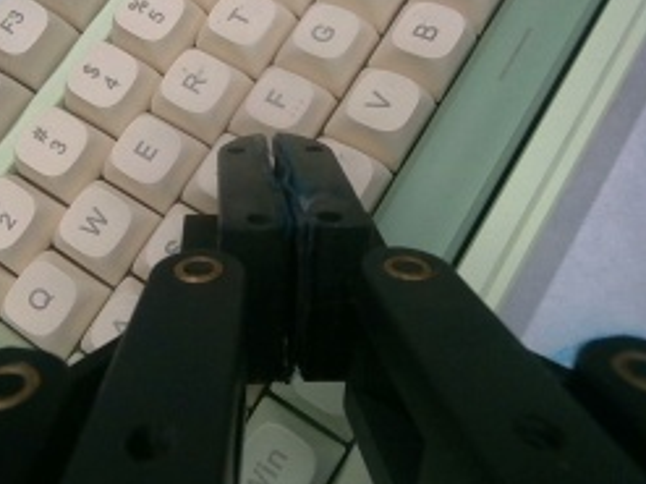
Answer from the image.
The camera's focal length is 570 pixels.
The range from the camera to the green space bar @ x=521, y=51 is fifteen centimetres.
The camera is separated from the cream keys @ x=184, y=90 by fifteen centimetres.
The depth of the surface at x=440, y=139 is fifteen centimetres.
